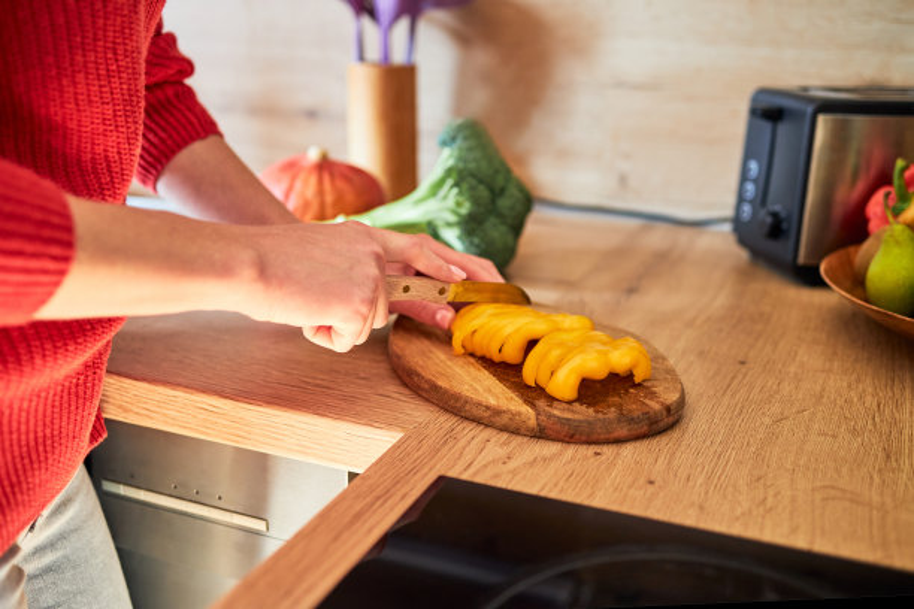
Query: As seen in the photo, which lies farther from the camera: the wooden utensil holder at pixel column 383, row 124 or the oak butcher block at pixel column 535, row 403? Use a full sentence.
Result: Looking at the wooden utensil holder at pixel column 383, row 124 and the oak butcher block at pixel column 535, row 403, the one further back is the wooden utensil holder.
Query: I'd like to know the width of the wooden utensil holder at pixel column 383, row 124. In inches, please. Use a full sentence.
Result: Width-wise, the wooden utensil holder at pixel column 383, row 124 comes in at 3.6 in.
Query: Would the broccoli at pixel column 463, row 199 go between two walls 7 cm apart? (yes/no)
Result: no
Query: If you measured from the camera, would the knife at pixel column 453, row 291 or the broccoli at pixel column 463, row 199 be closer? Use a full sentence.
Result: Comparing the knife at pixel column 453, row 291 and the broccoli at pixel column 463, row 199, the smaller distance from the camera belongs to the knife.
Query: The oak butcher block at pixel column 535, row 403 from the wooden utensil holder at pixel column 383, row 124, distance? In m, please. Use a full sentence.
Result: A straight line from the oak butcher block at pixel column 535, row 403 to the wooden utensil holder at pixel column 383, row 124 would be 0.726 m long.
